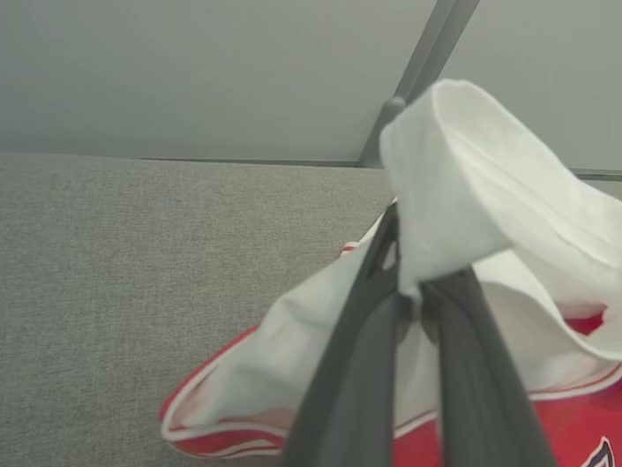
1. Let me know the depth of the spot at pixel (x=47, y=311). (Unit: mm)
About 261 mm.
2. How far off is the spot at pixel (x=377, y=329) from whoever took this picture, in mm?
About 72 mm.
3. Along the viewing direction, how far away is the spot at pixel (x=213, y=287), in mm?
Close to 287 mm.
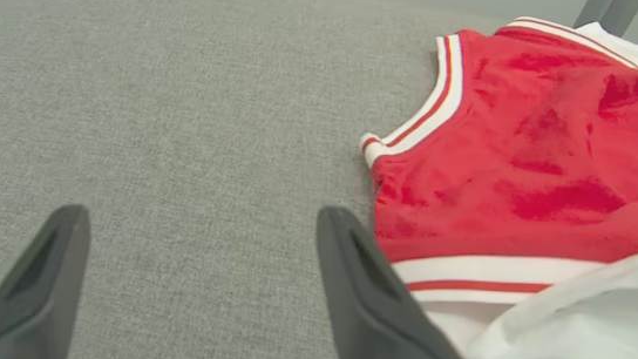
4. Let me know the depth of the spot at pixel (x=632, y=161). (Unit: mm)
About 318 mm.
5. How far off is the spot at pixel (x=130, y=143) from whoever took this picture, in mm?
About 270 mm.
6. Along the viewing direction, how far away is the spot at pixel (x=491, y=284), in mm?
Close to 227 mm.
